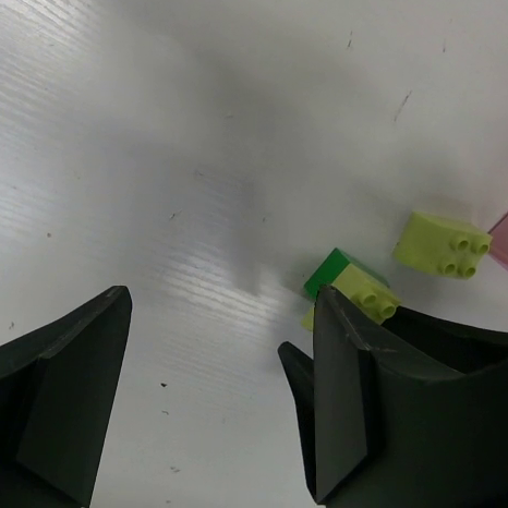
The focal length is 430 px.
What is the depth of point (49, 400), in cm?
8.9
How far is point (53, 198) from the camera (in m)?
0.210
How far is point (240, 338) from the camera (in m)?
0.277
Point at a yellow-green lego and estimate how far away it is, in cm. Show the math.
Pixel: (436, 245)
Edge pixels: (400, 237), (483, 255)
Size in the image = √((483 − 400)² + (255 − 237)²) = 85 px
True size ≈ 5.0 cm
Depth = focal length × true size ÷ size in the image = 430 × 5.0 ÷ 85 = 25.3 cm
